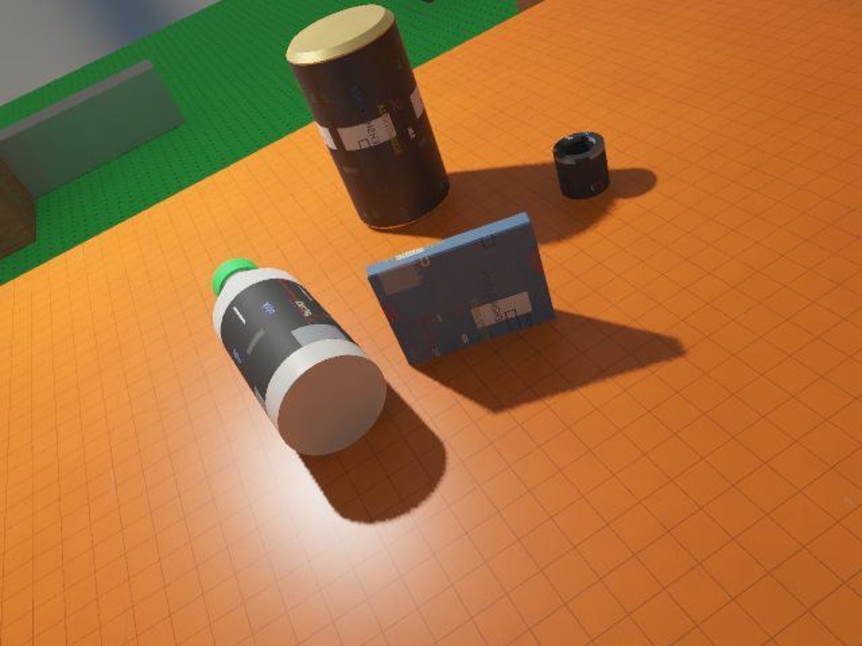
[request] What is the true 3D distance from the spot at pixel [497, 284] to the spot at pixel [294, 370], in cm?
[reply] 10
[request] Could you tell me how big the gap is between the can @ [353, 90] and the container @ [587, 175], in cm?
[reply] 7
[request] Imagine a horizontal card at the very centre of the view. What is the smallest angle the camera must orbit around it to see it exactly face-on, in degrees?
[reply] 50
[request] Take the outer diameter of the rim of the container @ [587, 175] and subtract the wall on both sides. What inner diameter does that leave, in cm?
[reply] 2
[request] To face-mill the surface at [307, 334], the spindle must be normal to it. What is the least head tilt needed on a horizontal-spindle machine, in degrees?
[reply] 71
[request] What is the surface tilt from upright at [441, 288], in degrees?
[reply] 0
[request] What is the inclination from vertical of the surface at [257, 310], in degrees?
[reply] 85
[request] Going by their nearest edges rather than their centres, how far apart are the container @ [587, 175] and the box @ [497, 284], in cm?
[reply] 9
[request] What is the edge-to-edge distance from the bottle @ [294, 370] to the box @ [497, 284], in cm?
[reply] 2
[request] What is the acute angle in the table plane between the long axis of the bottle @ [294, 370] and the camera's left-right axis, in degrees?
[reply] 57
